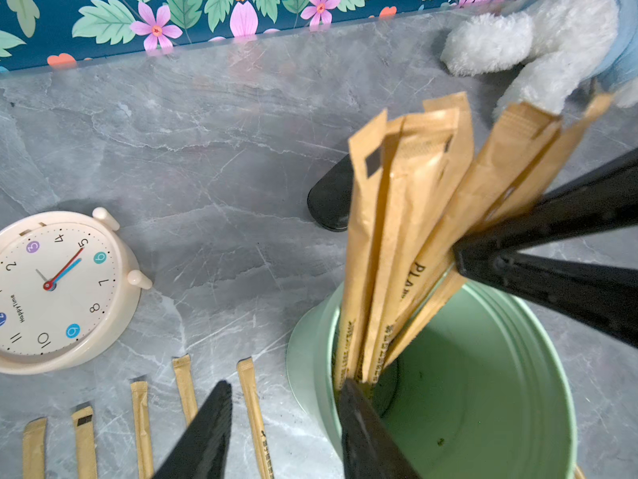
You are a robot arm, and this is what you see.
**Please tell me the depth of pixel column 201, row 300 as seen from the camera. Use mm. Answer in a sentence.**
Pixel column 201, row 300 appears at a camera distance of 247 millimeters.

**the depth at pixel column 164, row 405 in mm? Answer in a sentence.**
Pixel column 164, row 405 lies at roughly 213 millimeters from the camera.

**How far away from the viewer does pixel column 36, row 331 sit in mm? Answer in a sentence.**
The camera is separated from pixel column 36, row 331 by 188 millimeters.

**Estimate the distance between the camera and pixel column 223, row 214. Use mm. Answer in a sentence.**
Pixel column 223, row 214 appears at a camera distance of 282 millimeters.

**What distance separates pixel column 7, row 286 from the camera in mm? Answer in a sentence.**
In camera coordinates, pixel column 7, row 286 has a depth of 193 millimeters.

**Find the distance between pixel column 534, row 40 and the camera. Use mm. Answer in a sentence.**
The depth at pixel column 534, row 40 is 392 millimeters.

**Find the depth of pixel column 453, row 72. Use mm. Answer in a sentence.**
Looking through the camera, pixel column 453, row 72 is about 423 millimeters away.

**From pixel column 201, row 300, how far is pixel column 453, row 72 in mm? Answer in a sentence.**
The direct distance between pixel column 201, row 300 and pixel column 453, row 72 works out to 458 millimeters.

